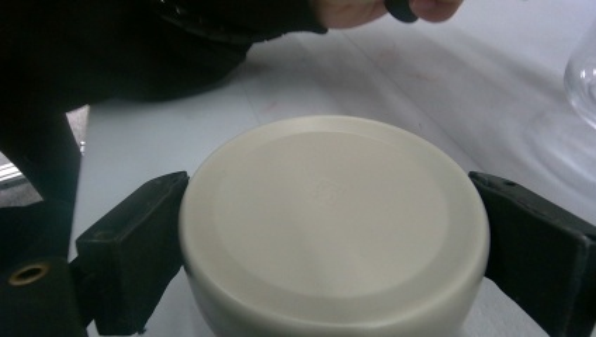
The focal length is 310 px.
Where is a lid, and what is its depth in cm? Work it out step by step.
Position in the image: (331, 211)
Edges: (180, 226), (488, 226)
Span in pixels = 488 - 180 = 308 px
Real span ≈ 7.2 cm
Distance = focal length · real span / span in pixels = 310 · 7.2 / 308 = 7.2 cm
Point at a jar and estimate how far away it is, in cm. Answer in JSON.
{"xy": [579, 77], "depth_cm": 18.5}
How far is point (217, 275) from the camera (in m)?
0.062
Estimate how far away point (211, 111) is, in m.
0.198
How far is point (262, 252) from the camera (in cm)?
6.7
